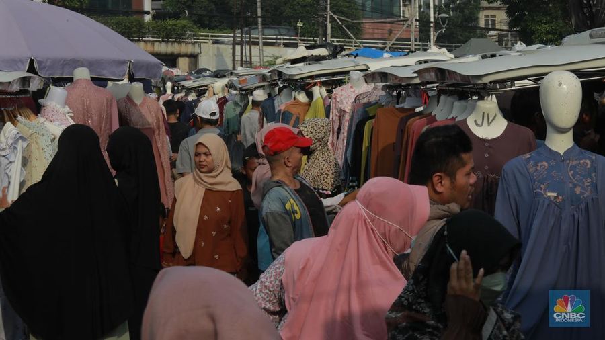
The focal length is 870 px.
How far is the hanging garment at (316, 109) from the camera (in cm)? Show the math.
Edge pixels: (317, 97), (317, 118)
True size: about 26.5 cm
Apparent size = 118 - 97 = 21 px
Depth = focal length * true size / apparent size = 870 * 26.5 / 21 = 1097.9 cm
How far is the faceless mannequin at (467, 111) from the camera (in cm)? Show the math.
Edge pixels: (475, 99), (459, 120)
True size: about 18.6 cm
Apparent size = sqrt((475 - 459)^2 + (120 - 99)^2) = 26 px
Depth = focal length * true size / apparent size = 870 * 18.6 / 26 = 622.4 cm
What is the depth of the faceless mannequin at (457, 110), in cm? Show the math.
Edge pixels: (447, 118), (467, 100)
True size: about 19.6 cm
Apparent size = sqrt((467 - 447)^2 + (118 - 100)^2) = 27 px
Depth = focal length * true size / apparent size = 870 * 19.6 / 27 = 631.6 cm
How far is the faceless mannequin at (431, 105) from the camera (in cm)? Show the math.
Edge pixels: (436, 95), (425, 114)
True size: about 18.1 cm
Apparent size = sqrt((436 - 425)^2 + (114 - 95)^2) = 22 px
Depth = focal length * true size / apparent size = 870 * 18.1 / 22 = 715.8 cm
